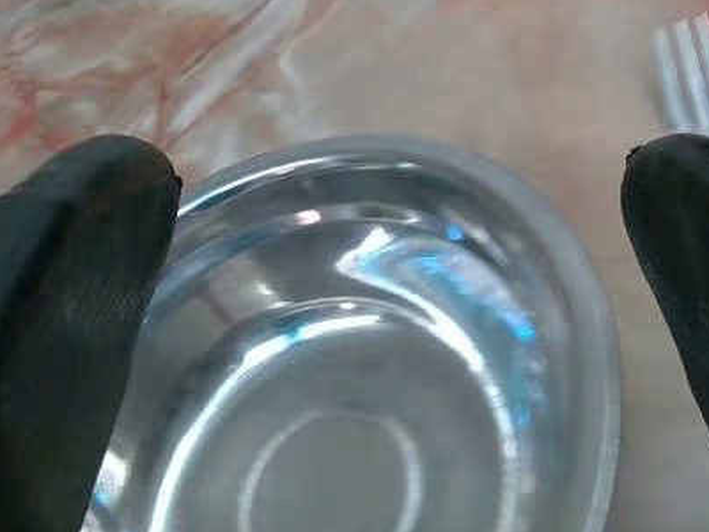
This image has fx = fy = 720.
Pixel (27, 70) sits 45.9 centimeters from the camera.
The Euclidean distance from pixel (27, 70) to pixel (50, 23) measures 6.8 centimeters.
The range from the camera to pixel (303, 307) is 18.6 centimeters.
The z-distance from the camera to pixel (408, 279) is 17.4 centimeters.
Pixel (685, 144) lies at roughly 8.6 centimeters from the camera.
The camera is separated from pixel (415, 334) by 16.9 centimeters.
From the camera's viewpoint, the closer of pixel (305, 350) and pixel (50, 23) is pixel (305, 350).
